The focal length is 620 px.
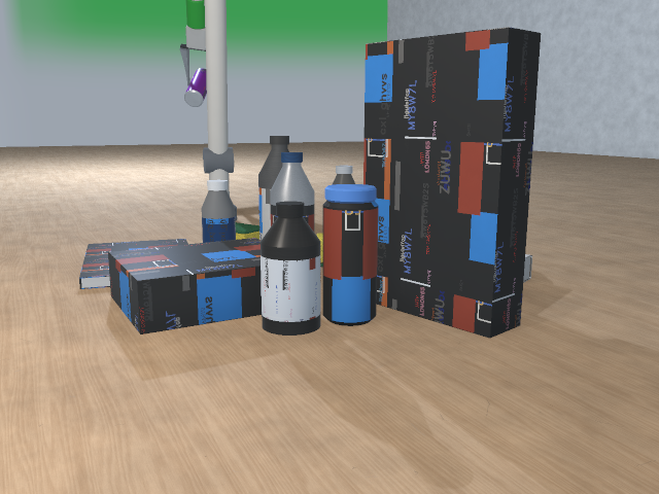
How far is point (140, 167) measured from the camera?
2.822 m

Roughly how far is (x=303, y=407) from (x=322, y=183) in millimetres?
1693

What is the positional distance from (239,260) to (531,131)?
35.5 centimetres

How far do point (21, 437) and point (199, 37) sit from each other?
54.40 inches

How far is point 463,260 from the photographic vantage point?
653 millimetres

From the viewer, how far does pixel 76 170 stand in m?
2.646

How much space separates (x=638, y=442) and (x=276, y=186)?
554 millimetres

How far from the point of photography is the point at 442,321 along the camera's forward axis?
0.686m

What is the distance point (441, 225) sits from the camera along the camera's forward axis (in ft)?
2.195

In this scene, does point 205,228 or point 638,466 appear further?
point 205,228

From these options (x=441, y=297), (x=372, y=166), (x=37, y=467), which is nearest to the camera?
(x=37, y=467)

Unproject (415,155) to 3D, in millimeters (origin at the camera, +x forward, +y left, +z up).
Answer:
(682, -95, 101)

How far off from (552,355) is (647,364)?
0.084 m

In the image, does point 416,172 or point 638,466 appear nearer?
point 638,466

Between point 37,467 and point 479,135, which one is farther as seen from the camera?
point 479,135

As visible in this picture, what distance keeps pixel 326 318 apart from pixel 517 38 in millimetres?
348

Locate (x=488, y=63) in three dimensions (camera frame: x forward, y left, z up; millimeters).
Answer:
(600, -155, 179)

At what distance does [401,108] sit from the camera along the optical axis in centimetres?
68.8

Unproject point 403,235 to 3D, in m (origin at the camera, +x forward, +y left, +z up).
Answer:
(0.711, -0.085, 0.014)

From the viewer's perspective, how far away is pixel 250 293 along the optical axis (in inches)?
27.74

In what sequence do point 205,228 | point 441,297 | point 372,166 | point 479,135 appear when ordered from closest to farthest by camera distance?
point 479,135
point 441,297
point 372,166
point 205,228

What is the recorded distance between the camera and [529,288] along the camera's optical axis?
832 millimetres

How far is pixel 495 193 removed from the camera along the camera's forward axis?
0.614 metres
